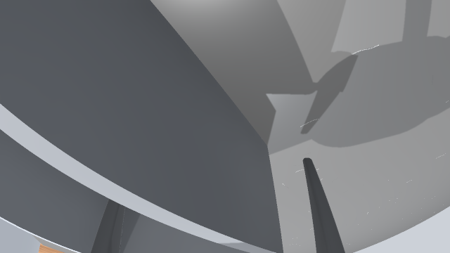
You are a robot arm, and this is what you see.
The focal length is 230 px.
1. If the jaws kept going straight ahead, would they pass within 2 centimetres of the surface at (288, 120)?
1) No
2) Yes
1) No
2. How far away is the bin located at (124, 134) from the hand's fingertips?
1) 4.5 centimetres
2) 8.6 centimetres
2) 8.6 centimetres
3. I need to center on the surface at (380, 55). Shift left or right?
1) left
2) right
2) right
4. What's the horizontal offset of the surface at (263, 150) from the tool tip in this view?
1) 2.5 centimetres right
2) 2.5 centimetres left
1) 2.5 centimetres right
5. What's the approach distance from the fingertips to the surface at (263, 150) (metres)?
0.006 metres.
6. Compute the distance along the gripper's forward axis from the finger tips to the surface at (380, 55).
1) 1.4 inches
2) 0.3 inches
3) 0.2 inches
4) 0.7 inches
4) 0.7 inches
